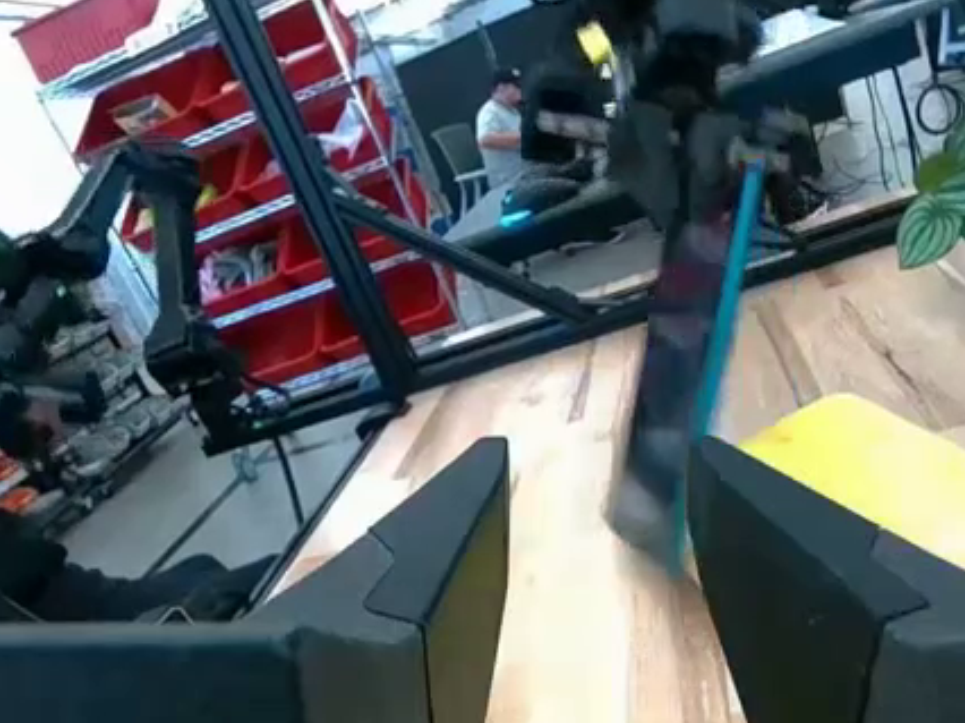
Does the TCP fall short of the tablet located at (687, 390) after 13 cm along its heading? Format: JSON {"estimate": true}
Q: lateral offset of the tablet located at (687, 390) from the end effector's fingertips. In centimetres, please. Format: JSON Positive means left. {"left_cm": -6.3}
